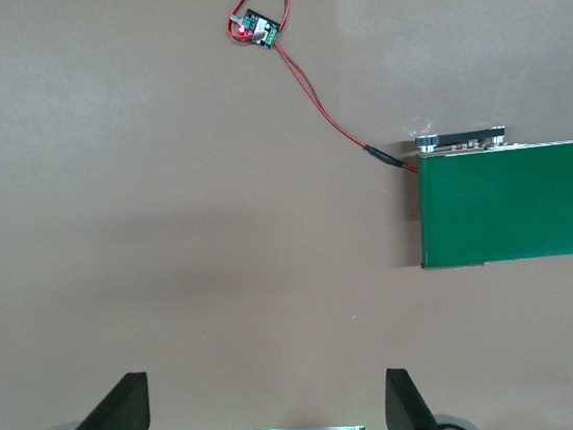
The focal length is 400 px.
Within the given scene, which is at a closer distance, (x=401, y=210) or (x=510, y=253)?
(x=510, y=253)

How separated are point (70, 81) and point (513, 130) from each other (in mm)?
635

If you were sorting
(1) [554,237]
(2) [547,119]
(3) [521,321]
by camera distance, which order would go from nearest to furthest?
(1) [554,237] < (2) [547,119] < (3) [521,321]

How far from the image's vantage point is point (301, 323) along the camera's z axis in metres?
0.65

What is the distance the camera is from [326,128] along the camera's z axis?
1.895ft

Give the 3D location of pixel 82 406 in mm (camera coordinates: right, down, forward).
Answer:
(-365, 343, 711)

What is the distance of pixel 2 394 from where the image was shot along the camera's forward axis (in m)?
0.71

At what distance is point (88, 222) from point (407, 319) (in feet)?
1.73

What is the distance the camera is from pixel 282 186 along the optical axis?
0.60 m

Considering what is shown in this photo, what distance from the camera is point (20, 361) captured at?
698 mm

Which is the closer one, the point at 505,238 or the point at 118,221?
the point at 505,238

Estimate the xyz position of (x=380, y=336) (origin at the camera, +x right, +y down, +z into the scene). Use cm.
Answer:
(15.2, 19.6, 64.3)

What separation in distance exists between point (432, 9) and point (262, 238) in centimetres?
39.4

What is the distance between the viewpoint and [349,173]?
59.0cm

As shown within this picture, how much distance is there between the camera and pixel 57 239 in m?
0.64

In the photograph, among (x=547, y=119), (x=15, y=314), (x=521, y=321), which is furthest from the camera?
(x=15, y=314)

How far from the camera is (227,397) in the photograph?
0.69m

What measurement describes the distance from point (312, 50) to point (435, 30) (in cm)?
16.6

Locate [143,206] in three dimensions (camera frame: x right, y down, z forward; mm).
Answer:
(-219, -13, 621)

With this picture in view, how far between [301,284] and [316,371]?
15.9cm

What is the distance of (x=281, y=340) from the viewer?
25.83 inches

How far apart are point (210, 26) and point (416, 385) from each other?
64.1 cm

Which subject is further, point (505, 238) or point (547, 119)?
point (547, 119)
